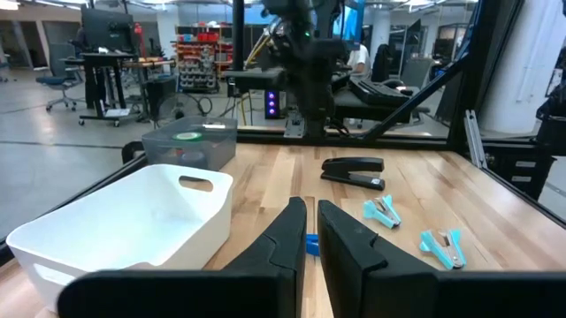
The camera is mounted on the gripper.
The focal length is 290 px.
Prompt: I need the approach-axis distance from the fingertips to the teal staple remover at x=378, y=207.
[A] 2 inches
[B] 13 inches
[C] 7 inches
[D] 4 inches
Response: [B] 13 inches

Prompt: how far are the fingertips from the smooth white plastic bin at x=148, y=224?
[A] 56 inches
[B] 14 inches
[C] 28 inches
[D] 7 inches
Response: [B] 14 inches

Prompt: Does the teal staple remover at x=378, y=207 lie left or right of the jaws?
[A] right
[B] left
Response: [A] right

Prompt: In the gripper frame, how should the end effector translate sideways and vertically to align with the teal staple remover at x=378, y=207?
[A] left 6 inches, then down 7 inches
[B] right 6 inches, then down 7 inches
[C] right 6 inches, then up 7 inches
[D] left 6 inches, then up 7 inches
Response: [B] right 6 inches, then down 7 inches

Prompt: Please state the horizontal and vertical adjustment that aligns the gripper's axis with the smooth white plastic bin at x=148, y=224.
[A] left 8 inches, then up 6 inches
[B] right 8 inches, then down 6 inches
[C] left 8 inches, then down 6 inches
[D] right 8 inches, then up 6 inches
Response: [C] left 8 inches, then down 6 inches

